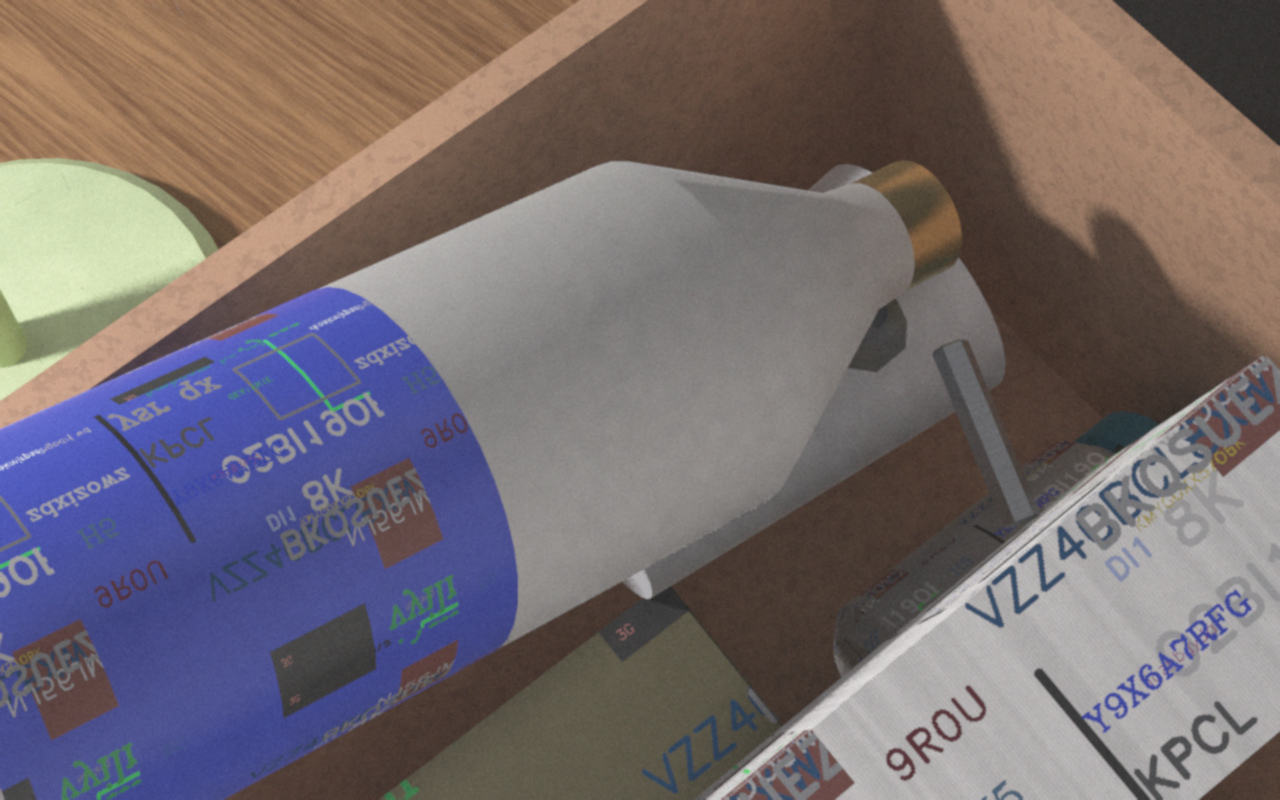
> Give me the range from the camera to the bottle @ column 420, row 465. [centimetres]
50 centimeters
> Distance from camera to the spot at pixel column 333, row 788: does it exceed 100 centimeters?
no
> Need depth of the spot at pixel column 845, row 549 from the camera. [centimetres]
72 centimeters
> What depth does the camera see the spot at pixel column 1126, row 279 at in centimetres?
66 centimeters
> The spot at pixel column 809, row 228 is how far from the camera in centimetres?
57 centimeters
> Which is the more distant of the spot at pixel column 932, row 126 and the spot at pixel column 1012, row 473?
the spot at pixel column 932, row 126
